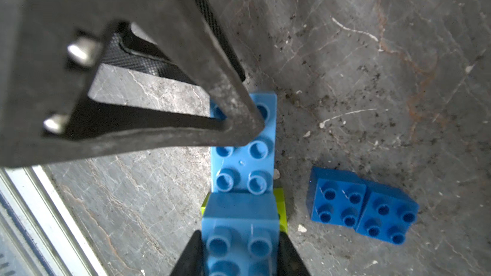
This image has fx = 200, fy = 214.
| the light blue brick at column 239, row 253 horizontal offset from tool tip | 0.2 cm left |
